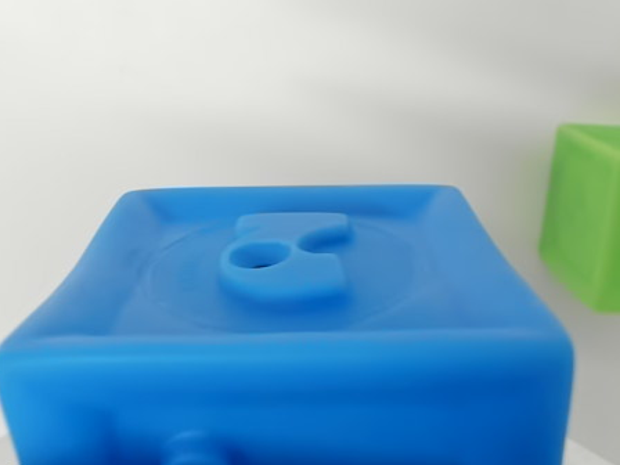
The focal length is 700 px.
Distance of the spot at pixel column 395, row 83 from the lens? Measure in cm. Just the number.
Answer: 25.6
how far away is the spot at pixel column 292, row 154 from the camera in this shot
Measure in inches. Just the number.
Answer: 10.4
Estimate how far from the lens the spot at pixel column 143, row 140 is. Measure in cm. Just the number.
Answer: 26.1
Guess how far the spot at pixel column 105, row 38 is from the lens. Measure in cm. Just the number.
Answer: 24.9
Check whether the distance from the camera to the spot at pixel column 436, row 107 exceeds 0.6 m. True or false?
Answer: false
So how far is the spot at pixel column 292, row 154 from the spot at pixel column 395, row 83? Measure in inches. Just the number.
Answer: 1.8
